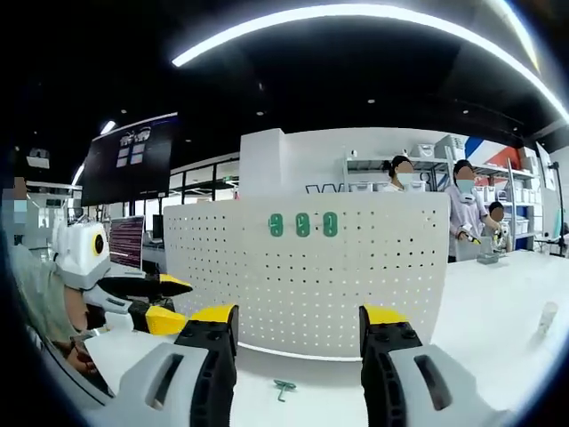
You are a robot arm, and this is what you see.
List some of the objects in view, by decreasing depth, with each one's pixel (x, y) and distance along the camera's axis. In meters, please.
- black monitor: [157, 219], 2.330 m
- metal shelving unit: [432, 166], 2.153 m
- white storage bin: [356, 187], 2.115 m
- white storage bin: [420, 150], 2.018 m
- white storage bin: [414, 186], 1.956 m
- green plastic holder: [276, 225], 0.364 m
- white pegboard: [299, 270], 0.355 m
- green plastic holder: [302, 225], 0.351 m
- green plastic holder: [330, 220], 0.338 m

